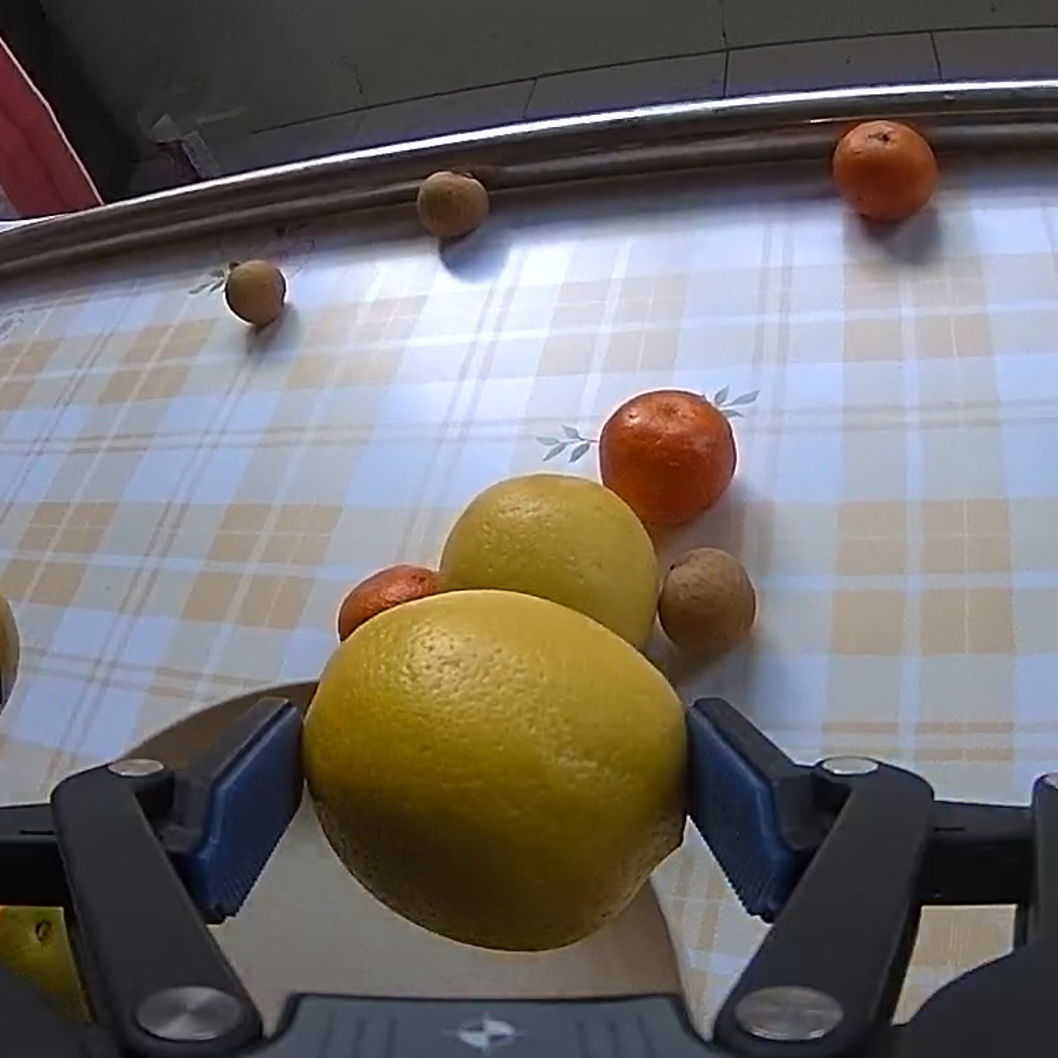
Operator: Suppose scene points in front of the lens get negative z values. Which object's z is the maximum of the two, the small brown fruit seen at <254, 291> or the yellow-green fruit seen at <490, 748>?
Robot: The yellow-green fruit.
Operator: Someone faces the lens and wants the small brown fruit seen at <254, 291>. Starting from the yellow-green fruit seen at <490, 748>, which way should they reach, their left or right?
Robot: Right.
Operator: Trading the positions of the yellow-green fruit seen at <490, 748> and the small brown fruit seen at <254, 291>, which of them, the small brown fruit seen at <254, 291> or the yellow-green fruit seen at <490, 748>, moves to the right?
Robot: The small brown fruit.
